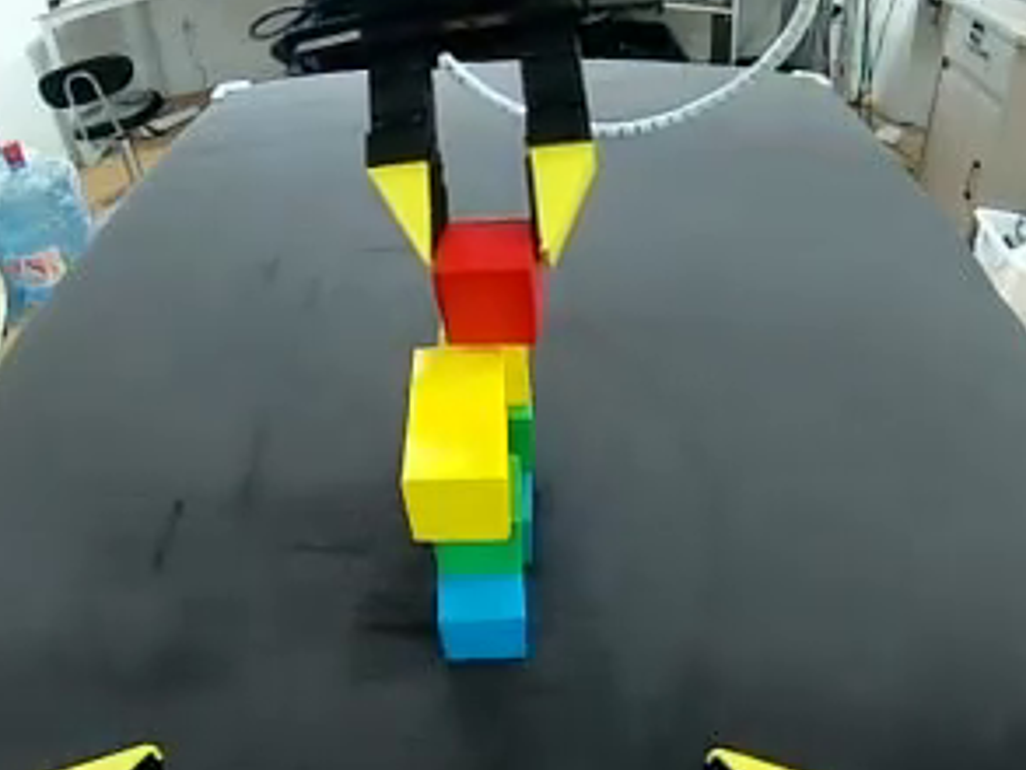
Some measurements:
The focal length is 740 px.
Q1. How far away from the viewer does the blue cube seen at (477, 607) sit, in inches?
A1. around 9.9in

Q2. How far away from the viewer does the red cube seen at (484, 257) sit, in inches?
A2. around 8.5in

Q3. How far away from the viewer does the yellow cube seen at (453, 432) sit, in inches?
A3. around 8.8in

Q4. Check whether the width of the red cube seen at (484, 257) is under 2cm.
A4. no

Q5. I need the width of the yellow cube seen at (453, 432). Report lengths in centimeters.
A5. around 3.0cm

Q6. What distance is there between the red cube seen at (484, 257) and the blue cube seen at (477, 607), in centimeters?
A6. around 11.6cm

